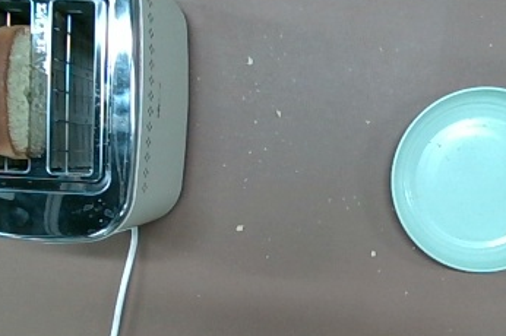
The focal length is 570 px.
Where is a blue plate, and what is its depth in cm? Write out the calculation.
Position in the image: (484, 167)
Opposite edges: (484, 88), (484, 270)
Size in the image = 270 - 88 = 182 px
Physical size ≈ 19.6 cm
Depth = focal length · physical size / size in the image = 570 · 19.6 / 182 = 61.4 cm
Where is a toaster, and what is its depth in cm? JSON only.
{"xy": [110, 78], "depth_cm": 44.6}
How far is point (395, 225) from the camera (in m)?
0.628
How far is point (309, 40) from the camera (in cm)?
61.7
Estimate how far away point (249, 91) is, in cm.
62.2
